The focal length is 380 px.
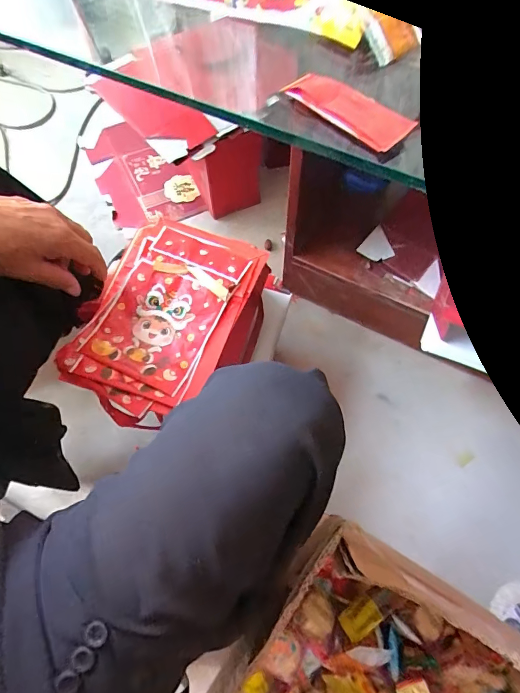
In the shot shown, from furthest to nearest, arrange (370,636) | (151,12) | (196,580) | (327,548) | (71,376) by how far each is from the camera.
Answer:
(151,12), (71,376), (370,636), (327,548), (196,580)

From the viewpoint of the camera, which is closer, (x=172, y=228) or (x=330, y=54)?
(x=330, y=54)

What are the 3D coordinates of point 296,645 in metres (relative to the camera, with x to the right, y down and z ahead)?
(0.039, 0.317, 0.407)

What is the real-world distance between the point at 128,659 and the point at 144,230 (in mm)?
537

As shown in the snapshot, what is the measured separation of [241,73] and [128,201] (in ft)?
1.638

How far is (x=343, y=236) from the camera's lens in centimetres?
67.3

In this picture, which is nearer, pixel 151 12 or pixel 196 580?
pixel 196 580

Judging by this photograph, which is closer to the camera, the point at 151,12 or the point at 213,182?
the point at 213,182

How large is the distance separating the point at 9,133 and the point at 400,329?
1258mm

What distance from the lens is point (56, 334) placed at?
0.533 m

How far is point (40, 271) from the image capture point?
1.112ft

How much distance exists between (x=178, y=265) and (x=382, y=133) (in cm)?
34.3

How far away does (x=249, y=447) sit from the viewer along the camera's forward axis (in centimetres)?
21.6

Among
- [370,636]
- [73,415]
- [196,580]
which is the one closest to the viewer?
[196,580]

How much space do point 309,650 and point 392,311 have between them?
0.500 meters

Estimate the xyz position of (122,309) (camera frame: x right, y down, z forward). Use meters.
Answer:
(-0.192, -0.052, 0.537)

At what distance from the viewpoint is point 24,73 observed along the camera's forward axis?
108.3 centimetres

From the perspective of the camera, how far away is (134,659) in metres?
0.189

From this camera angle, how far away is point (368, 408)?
697 mm

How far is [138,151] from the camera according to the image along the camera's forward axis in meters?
0.963

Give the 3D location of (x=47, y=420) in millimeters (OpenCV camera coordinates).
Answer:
(-304, 106, 550)

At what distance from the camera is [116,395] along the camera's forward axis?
47.9cm

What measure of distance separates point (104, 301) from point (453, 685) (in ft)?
2.085
